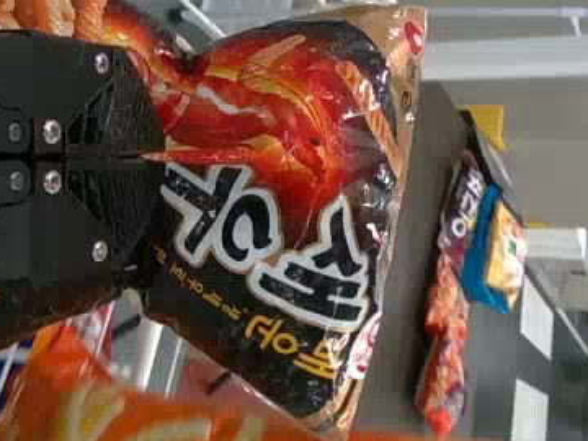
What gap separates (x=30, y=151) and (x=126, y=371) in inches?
10.14

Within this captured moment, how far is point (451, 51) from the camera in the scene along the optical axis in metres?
0.343

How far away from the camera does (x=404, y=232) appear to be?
1.171 m

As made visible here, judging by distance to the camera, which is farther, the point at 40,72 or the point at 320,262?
the point at 320,262

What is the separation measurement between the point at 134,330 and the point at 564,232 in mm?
2153

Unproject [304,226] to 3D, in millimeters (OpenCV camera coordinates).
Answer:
(3, 1, 172)

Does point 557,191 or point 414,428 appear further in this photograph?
point 557,191

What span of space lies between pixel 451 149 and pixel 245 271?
49.68 inches

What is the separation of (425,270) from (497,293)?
11.45 inches

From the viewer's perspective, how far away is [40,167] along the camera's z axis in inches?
5.14

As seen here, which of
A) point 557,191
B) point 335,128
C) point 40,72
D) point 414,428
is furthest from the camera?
point 557,191

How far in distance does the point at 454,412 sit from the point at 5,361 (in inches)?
42.84

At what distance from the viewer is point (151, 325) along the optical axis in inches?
14.71

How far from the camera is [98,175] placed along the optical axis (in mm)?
149

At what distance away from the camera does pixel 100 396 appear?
0.282 m

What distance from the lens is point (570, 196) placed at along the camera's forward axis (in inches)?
72.12

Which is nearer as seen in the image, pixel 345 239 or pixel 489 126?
pixel 345 239

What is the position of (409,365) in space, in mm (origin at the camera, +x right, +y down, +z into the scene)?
(213, 265, 1196)

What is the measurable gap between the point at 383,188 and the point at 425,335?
1132 millimetres

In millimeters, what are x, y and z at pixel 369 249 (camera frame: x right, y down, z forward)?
(21, 8, 177)

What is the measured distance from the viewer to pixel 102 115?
14.8 cm

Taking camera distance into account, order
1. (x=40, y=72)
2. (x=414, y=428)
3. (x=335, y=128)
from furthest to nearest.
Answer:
(x=414, y=428), (x=335, y=128), (x=40, y=72)

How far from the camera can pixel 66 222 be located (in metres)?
0.140
